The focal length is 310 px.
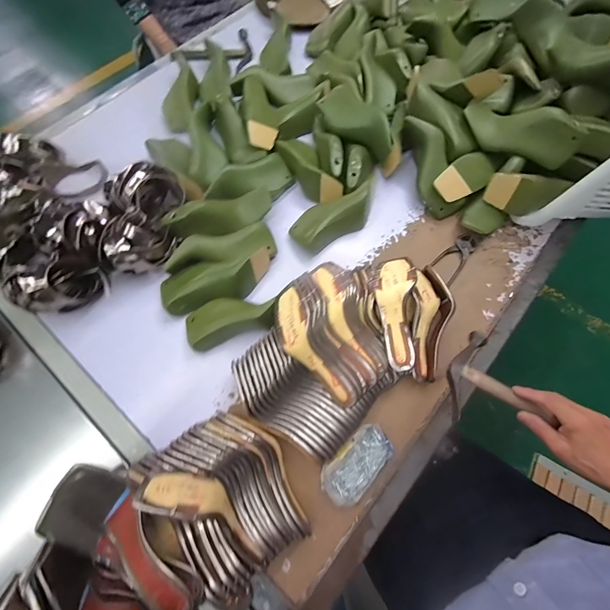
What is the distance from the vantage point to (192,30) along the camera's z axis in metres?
1.113

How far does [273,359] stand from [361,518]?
0.961ft

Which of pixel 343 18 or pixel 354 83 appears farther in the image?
pixel 343 18

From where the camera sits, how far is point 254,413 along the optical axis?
49.6cm

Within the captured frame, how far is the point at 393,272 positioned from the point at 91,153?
0.746 meters

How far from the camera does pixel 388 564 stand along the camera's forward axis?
548mm

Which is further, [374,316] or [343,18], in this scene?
[343,18]

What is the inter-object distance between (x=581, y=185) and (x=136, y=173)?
0.869m

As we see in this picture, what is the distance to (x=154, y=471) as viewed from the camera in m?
0.453

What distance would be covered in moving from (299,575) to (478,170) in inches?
32.16

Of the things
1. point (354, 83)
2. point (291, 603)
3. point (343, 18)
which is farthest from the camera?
point (343, 18)

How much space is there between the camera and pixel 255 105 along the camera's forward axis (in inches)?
29.98

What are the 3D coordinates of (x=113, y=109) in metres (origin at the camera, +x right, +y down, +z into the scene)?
(-0.471, -0.479, 0.757)

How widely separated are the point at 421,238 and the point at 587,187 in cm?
30.6

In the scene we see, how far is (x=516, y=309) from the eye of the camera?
0.632 meters

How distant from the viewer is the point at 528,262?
2.203 ft

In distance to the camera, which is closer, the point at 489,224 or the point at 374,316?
the point at 374,316

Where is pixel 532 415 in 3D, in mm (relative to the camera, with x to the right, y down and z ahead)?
(318, 155, 432)

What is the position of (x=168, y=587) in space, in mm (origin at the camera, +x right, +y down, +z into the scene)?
(-164, 340, 371)

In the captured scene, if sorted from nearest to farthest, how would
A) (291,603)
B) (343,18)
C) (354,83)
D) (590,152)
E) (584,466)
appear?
1. (584,466)
2. (291,603)
3. (590,152)
4. (354,83)
5. (343,18)

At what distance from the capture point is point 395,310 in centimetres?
55.2

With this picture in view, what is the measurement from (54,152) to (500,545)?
1220 millimetres

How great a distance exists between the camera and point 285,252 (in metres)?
0.684
